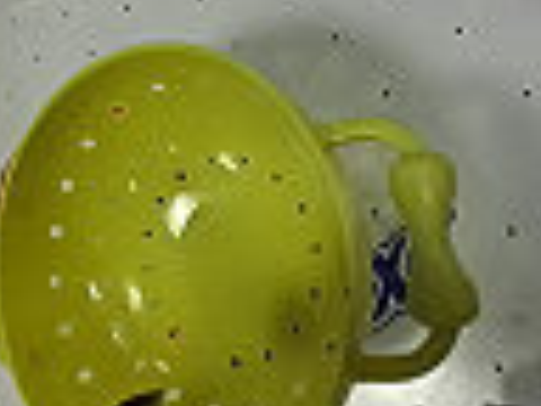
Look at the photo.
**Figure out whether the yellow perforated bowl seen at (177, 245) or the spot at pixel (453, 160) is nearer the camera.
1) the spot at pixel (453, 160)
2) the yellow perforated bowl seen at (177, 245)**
1

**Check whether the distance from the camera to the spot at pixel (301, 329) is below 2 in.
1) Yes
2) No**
2

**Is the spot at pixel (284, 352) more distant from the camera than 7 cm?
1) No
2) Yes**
2

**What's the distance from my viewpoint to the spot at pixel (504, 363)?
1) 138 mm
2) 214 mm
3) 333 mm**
1

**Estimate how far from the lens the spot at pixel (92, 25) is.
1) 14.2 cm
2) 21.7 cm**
2

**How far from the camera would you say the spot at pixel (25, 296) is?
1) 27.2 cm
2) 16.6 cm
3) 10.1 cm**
2

